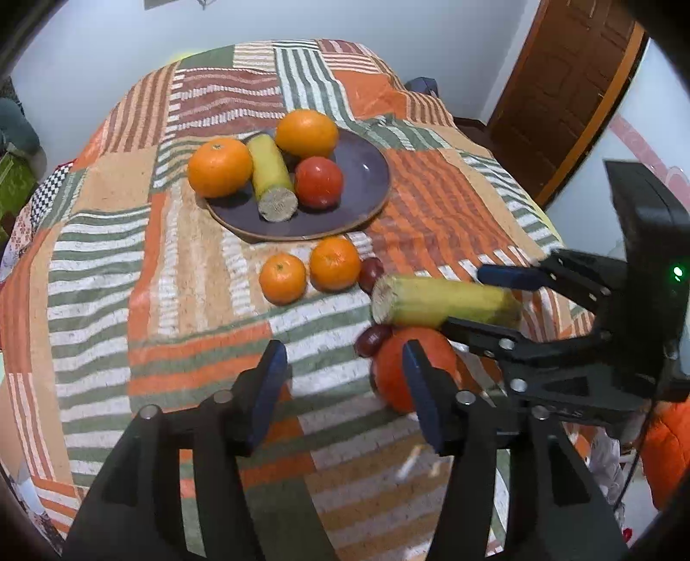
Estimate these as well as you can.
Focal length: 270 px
[request] Does the red tomato at [317, 176] fit in 83 mm of space side to side? Write 1 for yes and 0 for no.
[reply] 1
[request] Which is nearer to us in this shot, the dark plate or the striped patchwork cloth?
[reply] The striped patchwork cloth.
[request] distance from camera to the red tomato at [317, 176]? A rough figure will do.
[reply] ~215 mm.
[request] Estimate, in the real 3D scene, the distance from the striped patchwork cloth at [130, 302] to the dark plate at [360, 160]. A rough figure will do.
[reply] ~273 mm.
